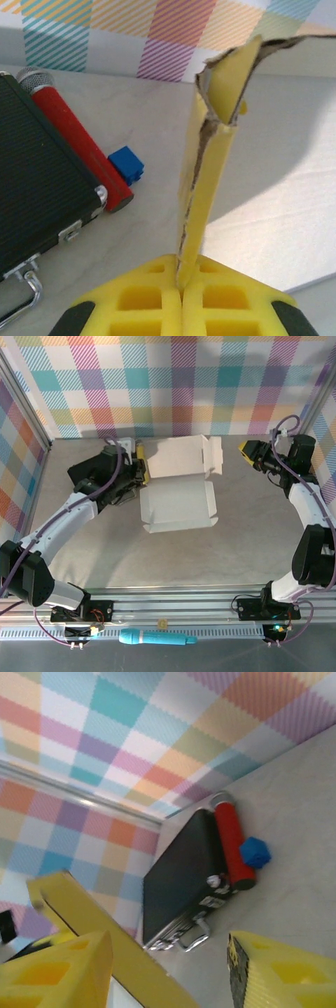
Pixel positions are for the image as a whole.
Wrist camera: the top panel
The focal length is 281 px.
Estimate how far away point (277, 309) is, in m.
0.060
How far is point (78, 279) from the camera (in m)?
0.304
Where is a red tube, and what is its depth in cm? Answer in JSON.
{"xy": [78, 147], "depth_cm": 34.3}
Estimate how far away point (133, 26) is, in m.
0.420
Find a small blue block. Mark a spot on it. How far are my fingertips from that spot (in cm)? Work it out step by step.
Where the fingertips would meet: pixel (182, 271), depth: about 9.3 cm
Small blue block: pixel (127, 165), depth: about 36.4 cm
Forward = object depth - fingertip depth = 36.4 - 9.3 = 27.1 cm
Right of the fingertips: about -6.9 cm
Down from the fingertips: about -3.6 cm
Straight-line distance = sqrt(forward^2 + right^2 + down^2) = sqrt(27.1^2 + (-6.9)^2 + (-3.6)^2) = 28.2 cm
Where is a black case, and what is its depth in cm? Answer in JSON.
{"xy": [7, 180], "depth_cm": 26.7}
